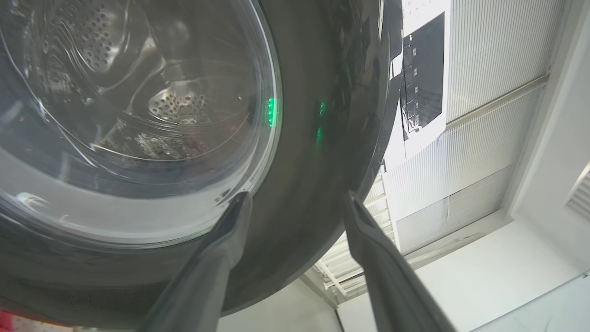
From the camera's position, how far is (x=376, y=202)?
5.921 feet

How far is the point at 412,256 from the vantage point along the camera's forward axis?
2.66m
